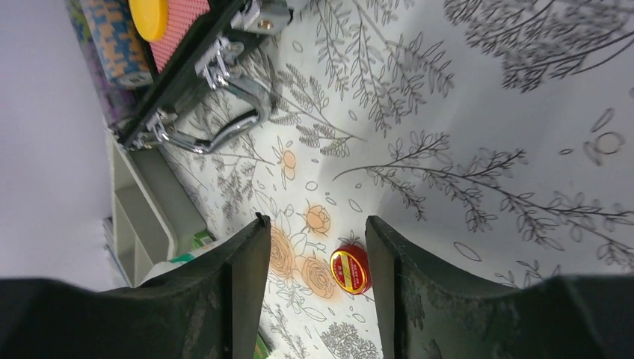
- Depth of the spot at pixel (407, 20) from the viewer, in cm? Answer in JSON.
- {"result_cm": 12.1}
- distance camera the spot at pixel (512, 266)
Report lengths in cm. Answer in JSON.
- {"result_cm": 11.7}
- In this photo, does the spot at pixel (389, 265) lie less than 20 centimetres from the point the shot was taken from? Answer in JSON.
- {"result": true}
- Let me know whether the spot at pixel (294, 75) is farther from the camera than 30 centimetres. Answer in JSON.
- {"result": false}
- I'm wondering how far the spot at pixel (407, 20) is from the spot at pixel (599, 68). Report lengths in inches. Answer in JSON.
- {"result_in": 2.5}
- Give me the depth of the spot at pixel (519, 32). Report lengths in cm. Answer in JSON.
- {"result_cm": 9.8}
